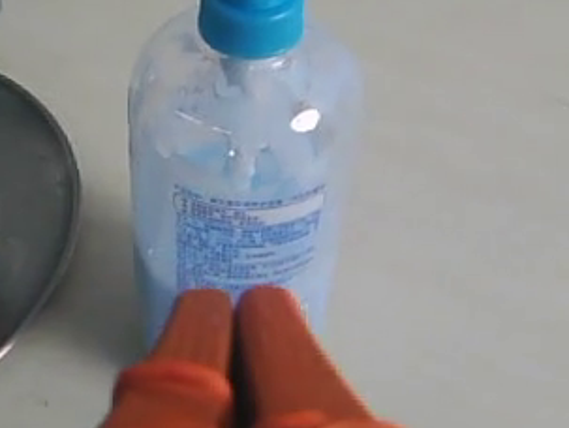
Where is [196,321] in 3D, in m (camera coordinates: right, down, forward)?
(-0.010, 0.012, 0.106)

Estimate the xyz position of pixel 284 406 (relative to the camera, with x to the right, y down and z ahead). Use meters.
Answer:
(0.000, 0.018, 0.090)

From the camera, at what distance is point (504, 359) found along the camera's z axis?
473 mm

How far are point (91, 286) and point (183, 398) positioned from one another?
1.303 ft

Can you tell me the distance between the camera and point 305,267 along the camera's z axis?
1.199ft

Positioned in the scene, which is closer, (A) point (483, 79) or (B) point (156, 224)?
(B) point (156, 224)

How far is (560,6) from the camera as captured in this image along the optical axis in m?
0.655

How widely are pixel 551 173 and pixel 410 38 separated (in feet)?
0.441

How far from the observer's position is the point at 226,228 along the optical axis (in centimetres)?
33.2

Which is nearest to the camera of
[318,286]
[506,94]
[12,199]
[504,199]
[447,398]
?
[318,286]

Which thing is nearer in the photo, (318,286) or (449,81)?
(318,286)

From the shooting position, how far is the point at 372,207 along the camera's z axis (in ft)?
1.726

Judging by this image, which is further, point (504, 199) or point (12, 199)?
point (504, 199)

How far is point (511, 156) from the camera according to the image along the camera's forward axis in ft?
1.837

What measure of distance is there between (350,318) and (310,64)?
0.640 ft

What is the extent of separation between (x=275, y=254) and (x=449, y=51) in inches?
12.45

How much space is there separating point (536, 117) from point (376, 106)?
0.098 meters

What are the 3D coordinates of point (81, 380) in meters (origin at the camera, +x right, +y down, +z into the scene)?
(-0.096, 0.078, 0.444)

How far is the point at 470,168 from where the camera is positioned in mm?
551

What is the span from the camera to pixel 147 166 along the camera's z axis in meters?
0.338

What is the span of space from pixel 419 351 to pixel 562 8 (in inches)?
12.10

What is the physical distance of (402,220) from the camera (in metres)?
0.522

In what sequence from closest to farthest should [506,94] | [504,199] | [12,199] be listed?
[12,199], [504,199], [506,94]
